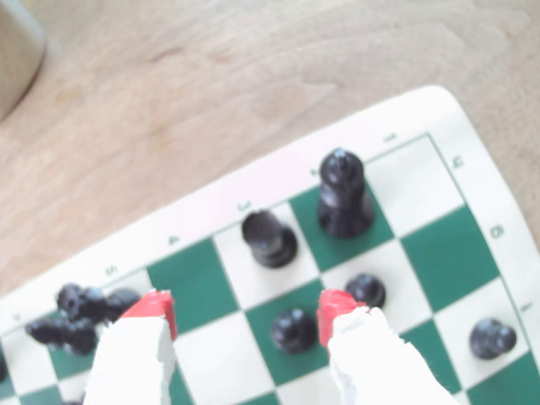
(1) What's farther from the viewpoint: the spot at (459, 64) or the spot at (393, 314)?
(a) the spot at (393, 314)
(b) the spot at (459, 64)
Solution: (b) the spot at (459, 64)
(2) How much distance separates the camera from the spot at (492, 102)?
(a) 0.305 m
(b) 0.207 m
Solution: (b) 0.207 m
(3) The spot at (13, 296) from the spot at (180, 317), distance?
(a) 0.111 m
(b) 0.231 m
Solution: (a) 0.111 m
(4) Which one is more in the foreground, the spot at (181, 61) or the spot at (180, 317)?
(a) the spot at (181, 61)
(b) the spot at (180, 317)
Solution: (b) the spot at (180, 317)
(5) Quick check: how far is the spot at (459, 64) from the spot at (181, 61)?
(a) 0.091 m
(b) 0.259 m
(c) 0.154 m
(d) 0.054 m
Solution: (c) 0.154 m
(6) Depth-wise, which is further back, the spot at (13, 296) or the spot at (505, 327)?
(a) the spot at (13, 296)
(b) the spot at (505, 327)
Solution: (a) the spot at (13, 296)
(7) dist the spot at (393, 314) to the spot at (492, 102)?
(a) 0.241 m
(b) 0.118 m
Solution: (b) 0.118 m
